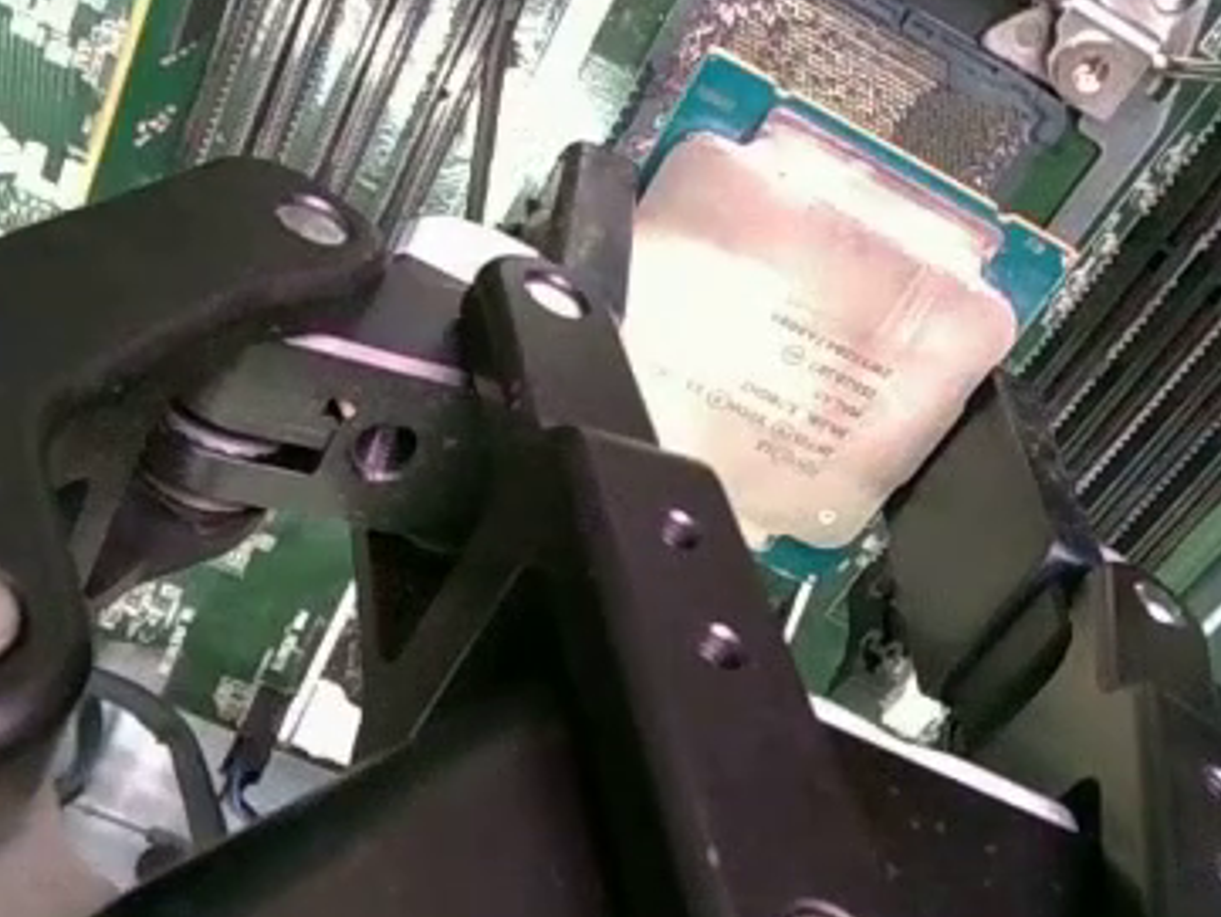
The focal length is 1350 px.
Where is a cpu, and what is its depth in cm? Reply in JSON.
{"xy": [830, 350], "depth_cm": 14.5}
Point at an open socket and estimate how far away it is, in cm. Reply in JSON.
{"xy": [884, 38], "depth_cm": 17.1}
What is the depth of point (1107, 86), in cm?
16.8
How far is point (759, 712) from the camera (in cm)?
7.4
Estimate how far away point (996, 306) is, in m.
0.143
